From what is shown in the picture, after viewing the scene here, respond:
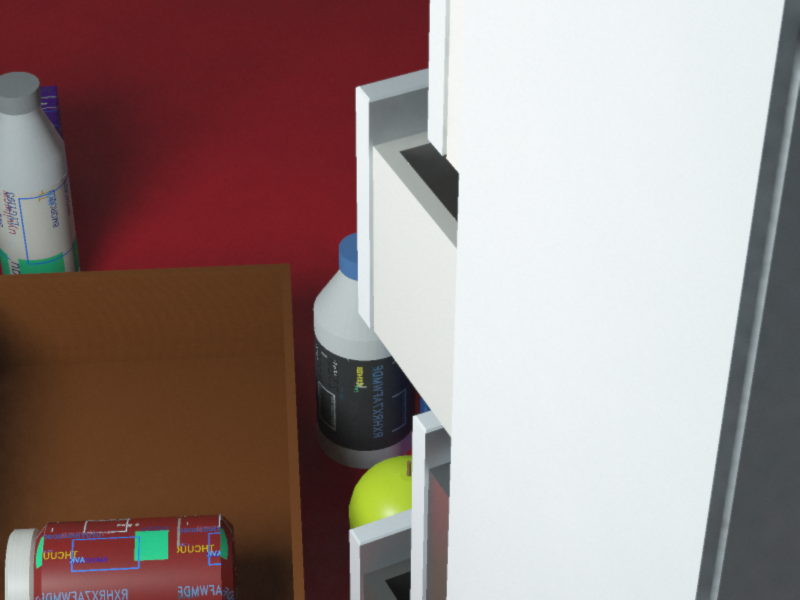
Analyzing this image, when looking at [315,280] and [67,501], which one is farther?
[315,280]

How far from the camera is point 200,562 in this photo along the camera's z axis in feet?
3.464

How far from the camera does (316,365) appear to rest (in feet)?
3.917

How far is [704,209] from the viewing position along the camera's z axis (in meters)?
0.541

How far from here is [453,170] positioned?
32.85 inches

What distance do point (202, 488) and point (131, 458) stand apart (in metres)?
0.052

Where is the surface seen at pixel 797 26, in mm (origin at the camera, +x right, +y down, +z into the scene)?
(97, -67, 485)

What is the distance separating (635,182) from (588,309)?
65 millimetres

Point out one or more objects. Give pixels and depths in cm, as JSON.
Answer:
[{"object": "bottle", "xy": [357, 377], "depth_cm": 117.0}]

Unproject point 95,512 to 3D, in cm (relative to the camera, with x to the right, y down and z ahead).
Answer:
(-18.2, 12.7, 118.4)

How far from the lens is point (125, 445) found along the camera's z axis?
1.228 meters

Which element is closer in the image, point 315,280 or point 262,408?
point 262,408

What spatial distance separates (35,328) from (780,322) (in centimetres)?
79.5

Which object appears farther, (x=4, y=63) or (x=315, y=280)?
(x=4, y=63)

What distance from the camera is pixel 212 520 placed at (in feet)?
3.539

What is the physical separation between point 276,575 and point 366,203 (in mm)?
371

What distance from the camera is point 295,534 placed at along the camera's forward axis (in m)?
1.072

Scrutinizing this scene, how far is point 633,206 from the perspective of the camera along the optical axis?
22.79 inches
